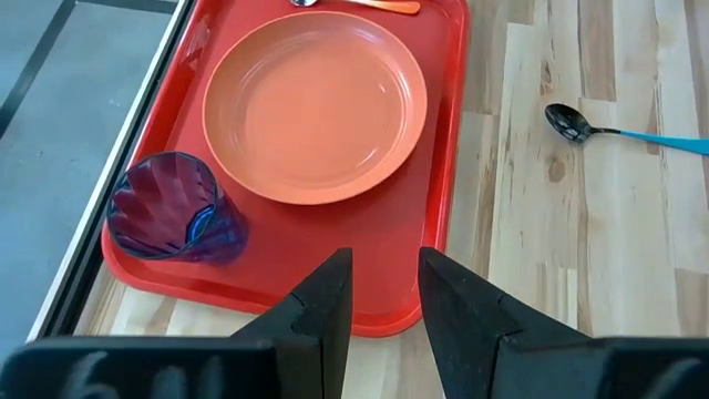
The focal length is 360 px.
if the hand moves 4.2in straight ahead, does it still fall short of the small faceted tumbler
Return a boolean.
True
From the wrist camera view, is the small faceted tumbler on the gripper's left side? Return a boolean.
True
